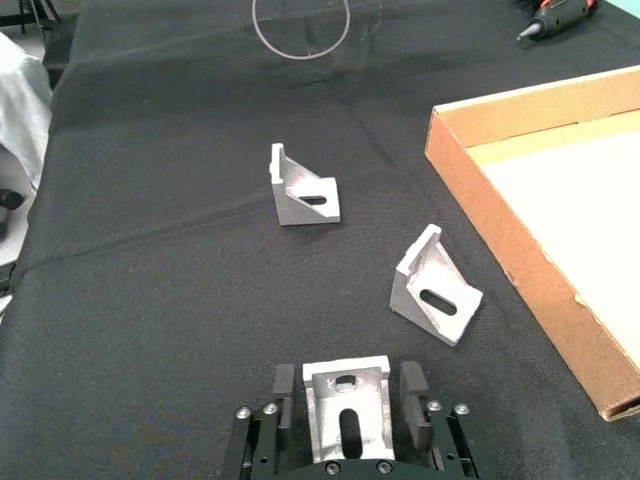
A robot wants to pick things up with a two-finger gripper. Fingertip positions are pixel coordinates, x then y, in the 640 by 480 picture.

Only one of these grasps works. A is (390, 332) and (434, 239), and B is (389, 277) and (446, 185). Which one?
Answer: A

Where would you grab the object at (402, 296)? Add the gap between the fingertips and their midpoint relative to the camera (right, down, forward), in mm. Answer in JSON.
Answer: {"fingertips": [[381, 330], [451, 245]], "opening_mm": 70, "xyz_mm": [54, 24, 213]}

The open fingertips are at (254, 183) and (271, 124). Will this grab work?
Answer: No

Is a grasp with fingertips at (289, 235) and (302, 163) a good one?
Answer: Yes

